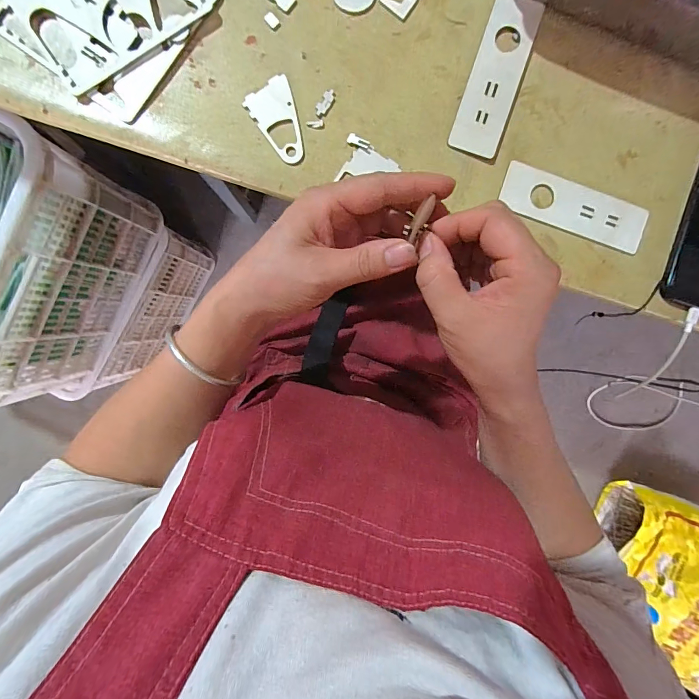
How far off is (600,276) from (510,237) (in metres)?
0.213

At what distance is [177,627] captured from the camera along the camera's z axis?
151 mm

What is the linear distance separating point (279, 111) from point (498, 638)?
412 mm

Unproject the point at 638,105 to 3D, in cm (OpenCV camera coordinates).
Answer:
(28.0, -23.6, 35.4)

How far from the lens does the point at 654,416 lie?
3.824ft

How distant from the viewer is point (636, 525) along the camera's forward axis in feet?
3.621

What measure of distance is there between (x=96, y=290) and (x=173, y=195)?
49.6 cm

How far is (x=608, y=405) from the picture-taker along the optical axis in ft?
3.644

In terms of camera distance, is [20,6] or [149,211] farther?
[149,211]

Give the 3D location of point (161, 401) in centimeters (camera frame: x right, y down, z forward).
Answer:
(-14.0, 3.9, 27.3)

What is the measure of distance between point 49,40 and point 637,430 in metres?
1.530

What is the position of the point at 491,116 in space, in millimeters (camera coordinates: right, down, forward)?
(132, -218, 342)

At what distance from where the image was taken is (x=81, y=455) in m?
0.273

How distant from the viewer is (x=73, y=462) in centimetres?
27.2

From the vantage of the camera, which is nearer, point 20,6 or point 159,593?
point 159,593

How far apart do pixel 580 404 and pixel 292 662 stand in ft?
4.003

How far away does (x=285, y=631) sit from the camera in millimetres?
159

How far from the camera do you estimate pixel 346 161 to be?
1.106ft

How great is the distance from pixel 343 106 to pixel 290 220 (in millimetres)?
177

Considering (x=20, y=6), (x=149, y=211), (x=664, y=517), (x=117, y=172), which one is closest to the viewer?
(x=20, y=6)

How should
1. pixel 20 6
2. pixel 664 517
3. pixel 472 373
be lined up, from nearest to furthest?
1. pixel 472 373
2. pixel 20 6
3. pixel 664 517

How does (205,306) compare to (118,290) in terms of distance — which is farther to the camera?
(118,290)

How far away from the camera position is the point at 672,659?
1.135m
